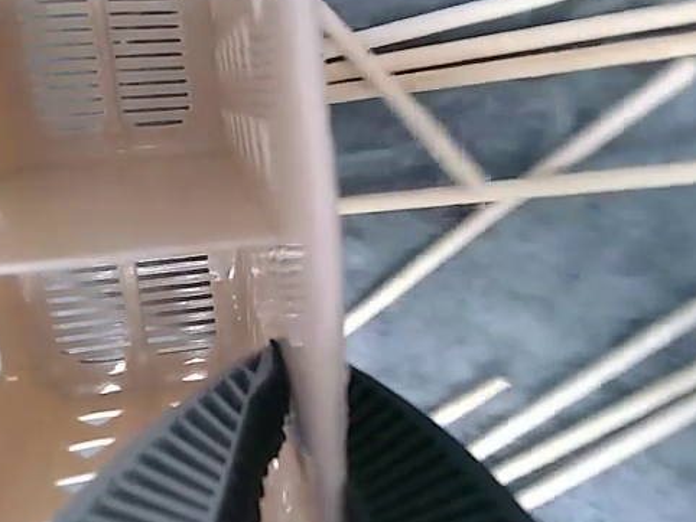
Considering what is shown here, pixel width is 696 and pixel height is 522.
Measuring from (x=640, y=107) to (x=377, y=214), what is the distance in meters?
0.084

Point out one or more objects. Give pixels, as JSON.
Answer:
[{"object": "tan slotted basket", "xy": [101, 206]}]

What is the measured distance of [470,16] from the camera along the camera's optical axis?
0.196 meters

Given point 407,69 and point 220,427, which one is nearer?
point 220,427

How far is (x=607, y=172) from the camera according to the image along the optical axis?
7.59 inches

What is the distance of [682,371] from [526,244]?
0.061 meters

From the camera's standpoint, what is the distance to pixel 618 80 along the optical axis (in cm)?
18.8

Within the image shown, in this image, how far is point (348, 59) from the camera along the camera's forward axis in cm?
20.8

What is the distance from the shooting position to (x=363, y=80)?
209 mm

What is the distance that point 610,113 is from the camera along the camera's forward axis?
190 millimetres

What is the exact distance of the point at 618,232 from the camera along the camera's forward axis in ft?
0.647

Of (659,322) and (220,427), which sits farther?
(659,322)

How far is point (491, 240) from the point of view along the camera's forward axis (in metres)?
0.209

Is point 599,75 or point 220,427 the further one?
point 599,75

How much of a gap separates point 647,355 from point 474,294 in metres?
0.056

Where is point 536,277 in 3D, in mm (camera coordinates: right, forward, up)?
(60, 207, -5)

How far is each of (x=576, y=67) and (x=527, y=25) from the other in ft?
0.061

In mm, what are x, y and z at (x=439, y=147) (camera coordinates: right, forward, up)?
(29, 207, 36)
